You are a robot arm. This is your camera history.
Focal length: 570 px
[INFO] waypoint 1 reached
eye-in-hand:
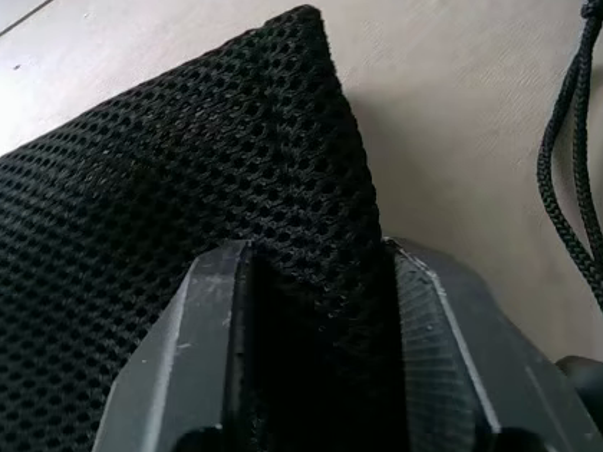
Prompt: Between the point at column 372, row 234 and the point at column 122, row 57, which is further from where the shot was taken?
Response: The point at column 122, row 57.

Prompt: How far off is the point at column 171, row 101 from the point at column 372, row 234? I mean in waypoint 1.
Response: 49 mm.

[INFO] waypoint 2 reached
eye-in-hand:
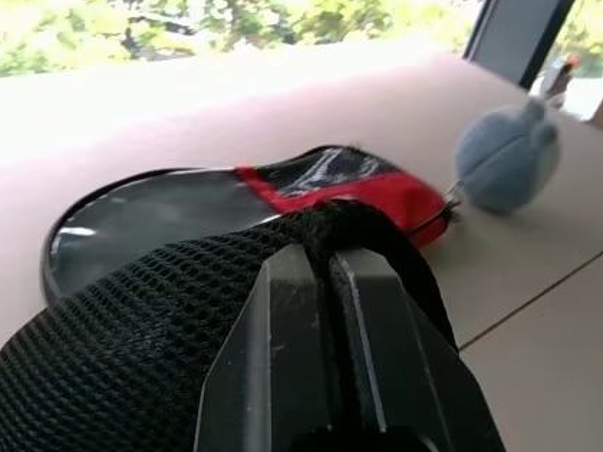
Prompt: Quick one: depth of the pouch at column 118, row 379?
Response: 102 mm.

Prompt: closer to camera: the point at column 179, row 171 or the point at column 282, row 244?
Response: The point at column 282, row 244.

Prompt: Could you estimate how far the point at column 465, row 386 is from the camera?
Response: 66 mm.

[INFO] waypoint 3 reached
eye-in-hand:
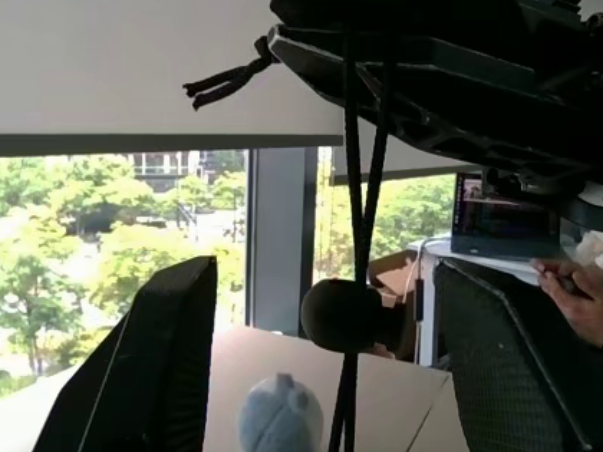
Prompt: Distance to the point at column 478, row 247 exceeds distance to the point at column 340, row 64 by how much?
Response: 949 mm.

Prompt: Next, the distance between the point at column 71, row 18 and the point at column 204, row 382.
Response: 541 mm.

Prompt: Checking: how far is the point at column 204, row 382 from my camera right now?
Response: 87 mm.

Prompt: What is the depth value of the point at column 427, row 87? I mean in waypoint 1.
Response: 122 mm.

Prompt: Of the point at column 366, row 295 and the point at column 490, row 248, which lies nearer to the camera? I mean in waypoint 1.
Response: The point at column 366, row 295.

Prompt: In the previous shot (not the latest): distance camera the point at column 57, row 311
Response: 118 mm.

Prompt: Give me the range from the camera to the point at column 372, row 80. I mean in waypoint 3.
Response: 131 mm.

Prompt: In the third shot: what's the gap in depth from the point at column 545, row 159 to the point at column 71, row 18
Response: 389 mm.

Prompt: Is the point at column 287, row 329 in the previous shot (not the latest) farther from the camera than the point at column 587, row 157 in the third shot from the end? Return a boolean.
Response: False

